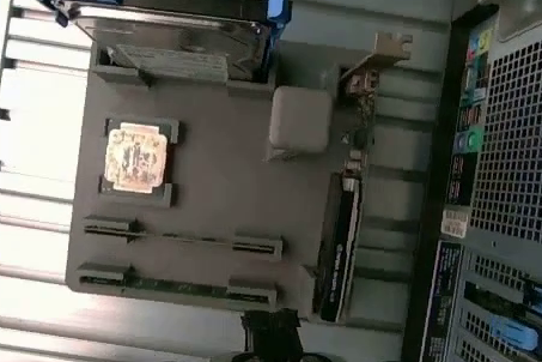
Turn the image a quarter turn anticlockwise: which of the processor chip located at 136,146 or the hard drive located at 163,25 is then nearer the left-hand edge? The hard drive.
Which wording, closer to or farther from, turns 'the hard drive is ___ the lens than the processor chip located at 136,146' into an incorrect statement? Farther from.
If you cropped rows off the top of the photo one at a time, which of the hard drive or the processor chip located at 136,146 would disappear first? The hard drive.
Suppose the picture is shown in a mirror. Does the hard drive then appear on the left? No.
